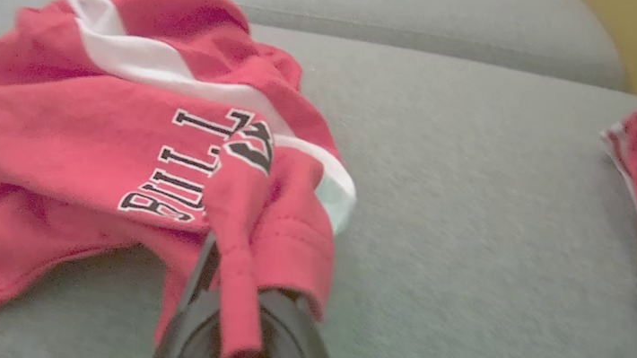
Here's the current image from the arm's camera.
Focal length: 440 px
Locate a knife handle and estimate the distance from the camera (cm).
No knife handle visible
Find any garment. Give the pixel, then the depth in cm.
x=84, y=145, 14.5 cm
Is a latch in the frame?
No
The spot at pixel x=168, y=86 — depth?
16.5 cm
